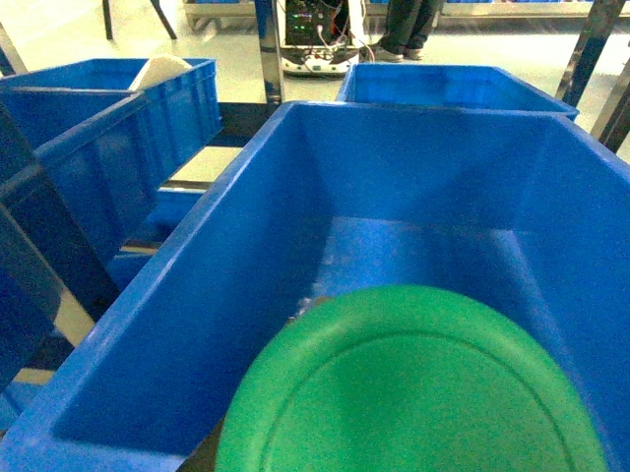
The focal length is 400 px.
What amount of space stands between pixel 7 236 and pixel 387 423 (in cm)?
29.1

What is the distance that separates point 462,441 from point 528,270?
0.487 metres

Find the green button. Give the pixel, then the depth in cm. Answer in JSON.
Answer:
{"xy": [414, 383], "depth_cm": 7.9}

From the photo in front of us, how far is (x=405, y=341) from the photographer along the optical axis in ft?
0.267

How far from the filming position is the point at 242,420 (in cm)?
7.8

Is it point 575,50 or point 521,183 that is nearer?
point 521,183

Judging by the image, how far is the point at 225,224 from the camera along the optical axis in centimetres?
30.8

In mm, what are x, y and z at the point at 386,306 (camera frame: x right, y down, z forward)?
(14, 14, 84)

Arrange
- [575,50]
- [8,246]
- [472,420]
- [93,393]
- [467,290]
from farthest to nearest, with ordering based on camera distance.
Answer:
[575,50] → [467,290] → [8,246] → [93,393] → [472,420]

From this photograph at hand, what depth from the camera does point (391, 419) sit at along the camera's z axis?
0.077m

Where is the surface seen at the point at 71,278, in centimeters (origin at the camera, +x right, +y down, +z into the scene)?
(-19.0, 2.8, 29.4)

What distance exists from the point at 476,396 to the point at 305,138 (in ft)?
1.612

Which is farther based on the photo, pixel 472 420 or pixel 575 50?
pixel 575 50

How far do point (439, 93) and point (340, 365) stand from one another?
0.947 m

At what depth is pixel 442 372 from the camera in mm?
79

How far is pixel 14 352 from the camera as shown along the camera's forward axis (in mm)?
364

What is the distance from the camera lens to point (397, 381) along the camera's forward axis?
7.9 cm

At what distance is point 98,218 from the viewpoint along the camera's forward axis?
1.562 feet
